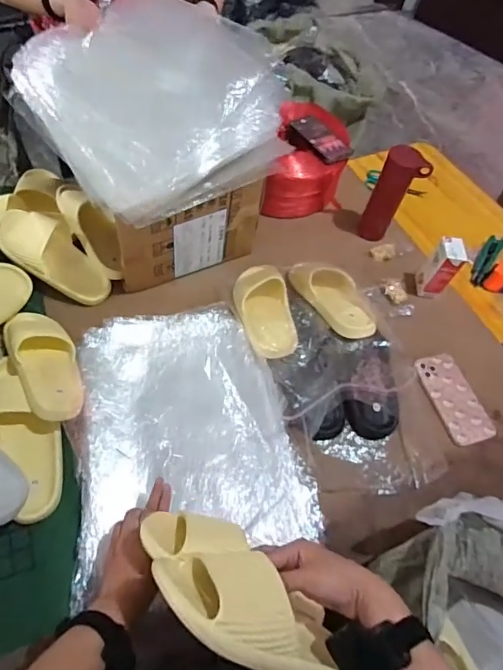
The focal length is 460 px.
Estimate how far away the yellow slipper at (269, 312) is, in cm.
85.7
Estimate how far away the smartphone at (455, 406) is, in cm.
83.1
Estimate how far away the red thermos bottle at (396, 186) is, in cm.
99.3
